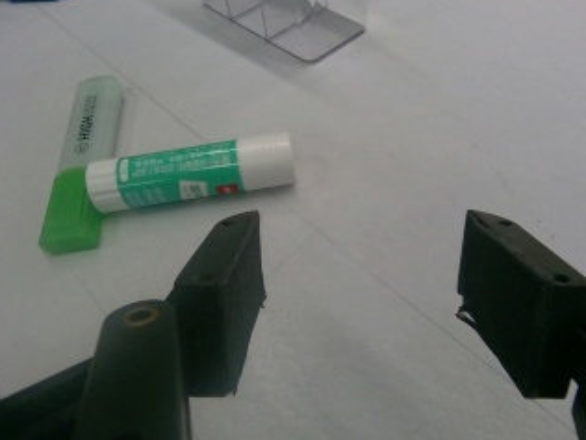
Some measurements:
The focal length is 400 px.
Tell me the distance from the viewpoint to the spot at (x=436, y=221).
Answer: about 18.7 cm
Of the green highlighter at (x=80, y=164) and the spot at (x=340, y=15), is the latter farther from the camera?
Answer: yes
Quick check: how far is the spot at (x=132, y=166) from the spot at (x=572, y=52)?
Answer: about 27.5 cm
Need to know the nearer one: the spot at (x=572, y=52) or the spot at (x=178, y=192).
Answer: the spot at (x=178, y=192)
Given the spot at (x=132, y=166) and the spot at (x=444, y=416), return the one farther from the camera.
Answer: the spot at (x=132, y=166)
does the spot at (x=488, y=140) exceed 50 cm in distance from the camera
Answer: no
